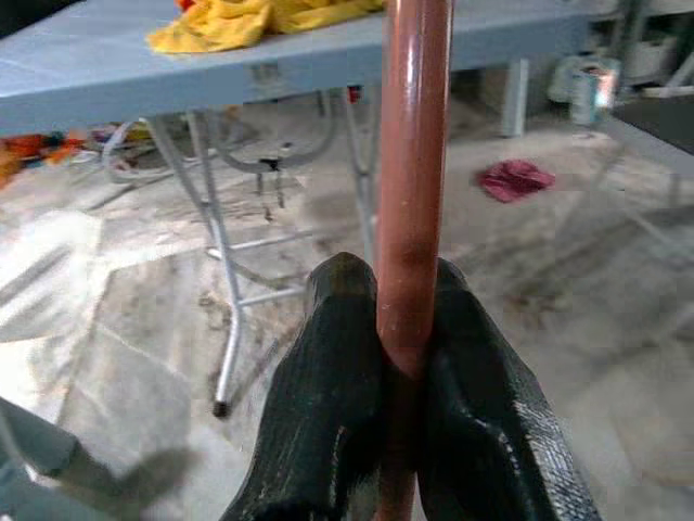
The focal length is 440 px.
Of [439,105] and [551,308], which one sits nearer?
[439,105]

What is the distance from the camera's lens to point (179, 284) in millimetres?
1318

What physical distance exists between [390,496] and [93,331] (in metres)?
1.339

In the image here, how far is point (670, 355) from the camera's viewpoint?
974mm

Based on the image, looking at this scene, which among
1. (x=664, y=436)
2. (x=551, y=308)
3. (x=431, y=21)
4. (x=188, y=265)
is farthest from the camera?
(x=188, y=265)

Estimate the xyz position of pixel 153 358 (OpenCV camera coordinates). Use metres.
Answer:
(-0.486, 0.261, 1.112)

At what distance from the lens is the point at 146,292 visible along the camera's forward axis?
1306 mm

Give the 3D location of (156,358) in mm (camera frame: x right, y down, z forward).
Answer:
(-477, 260, 1110)

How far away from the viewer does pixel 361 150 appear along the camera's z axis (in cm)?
99.0

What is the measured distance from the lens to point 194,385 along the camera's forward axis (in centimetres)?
103.6

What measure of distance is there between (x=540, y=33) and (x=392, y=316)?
54.0 cm

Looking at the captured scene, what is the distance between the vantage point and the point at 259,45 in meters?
0.489

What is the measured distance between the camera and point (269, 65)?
446 mm

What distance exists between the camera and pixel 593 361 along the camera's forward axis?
97.7cm

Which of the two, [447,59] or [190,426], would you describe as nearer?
[447,59]

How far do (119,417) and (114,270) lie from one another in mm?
565

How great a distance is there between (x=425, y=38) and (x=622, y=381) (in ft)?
3.579

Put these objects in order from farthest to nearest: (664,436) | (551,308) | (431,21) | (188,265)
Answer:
1. (188,265)
2. (551,308)
3. (664,436)
4. (431,21)

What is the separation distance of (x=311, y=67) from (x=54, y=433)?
90.9cm

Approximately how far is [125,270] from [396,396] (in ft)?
4.937

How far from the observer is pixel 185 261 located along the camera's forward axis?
4.600ft

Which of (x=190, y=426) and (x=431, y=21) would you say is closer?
(x=431, y=21)

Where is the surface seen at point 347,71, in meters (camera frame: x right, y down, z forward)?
(0.002, -0.194, 0.464)
